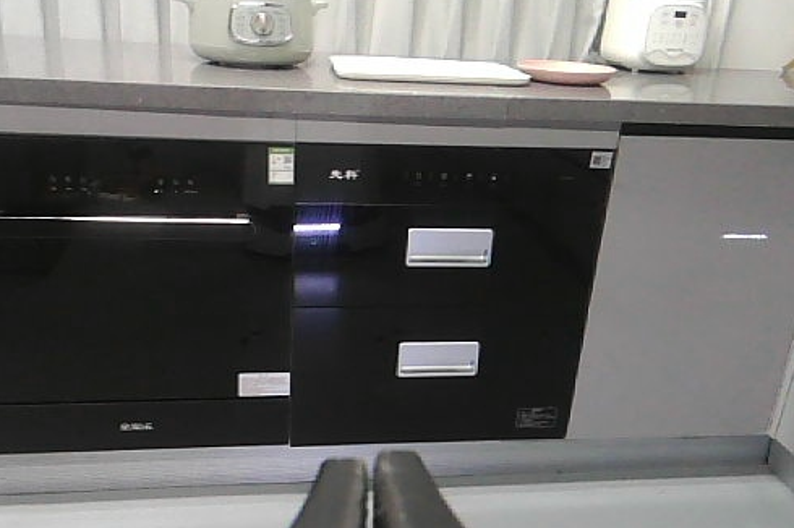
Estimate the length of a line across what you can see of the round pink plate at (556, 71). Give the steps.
Physical size ≈ 17.6 cm
Opposite edges: (520, 69), (611, 76)
Size in the image = √((611 − 520)² + (76 − 69)²) = 91 px
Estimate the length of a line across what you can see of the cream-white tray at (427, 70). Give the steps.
Physical size ≈ 38.4 cm
Opposite edges: (330, 66), (528, 76)
Size in the image = √((528 − 330)² + (76 − 66)²) = 198 px
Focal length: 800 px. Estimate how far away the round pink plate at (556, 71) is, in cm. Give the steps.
Depth = focal length × physical size ÷ size in the image = 800 × 17.6 ÷ 91 = 154.7 cm
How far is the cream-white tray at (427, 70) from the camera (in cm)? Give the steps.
Depth = focal length × physical size ÷ size in the image = 800 × 38.4 ÷ 198 = 155.2 cm
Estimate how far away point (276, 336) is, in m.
1.542
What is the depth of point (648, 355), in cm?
168.6
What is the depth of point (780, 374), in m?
1.731
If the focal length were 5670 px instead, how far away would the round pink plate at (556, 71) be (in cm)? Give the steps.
Depth = focal length × physical size ÷ size in the image = 5670 × 17.6 ÷ 91 = 1096.6 cm
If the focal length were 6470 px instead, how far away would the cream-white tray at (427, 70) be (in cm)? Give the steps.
Depth = focal length × physical size ÷ size in the image = 6470 × 38.4 ÷ 198 = 1254.8 cm
